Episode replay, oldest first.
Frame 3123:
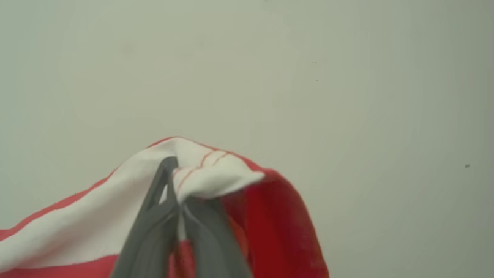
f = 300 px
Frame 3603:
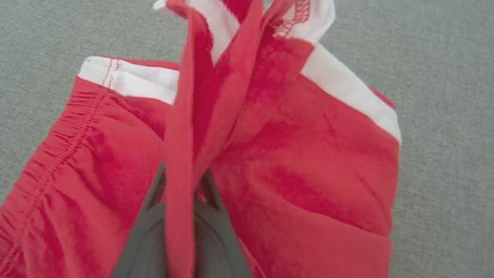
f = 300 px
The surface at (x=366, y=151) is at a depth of 0.171 meters.
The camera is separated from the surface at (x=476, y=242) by 0.169 meters.
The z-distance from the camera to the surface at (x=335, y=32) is 0.226 meters.
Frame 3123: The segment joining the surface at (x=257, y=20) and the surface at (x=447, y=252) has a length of 0.450 meters.
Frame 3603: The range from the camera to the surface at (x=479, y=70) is 0.219 meters.
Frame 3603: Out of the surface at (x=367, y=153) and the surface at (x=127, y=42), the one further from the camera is the surface at (x=127, y=42).
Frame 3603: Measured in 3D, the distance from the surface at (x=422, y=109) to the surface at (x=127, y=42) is 0.197 meters.
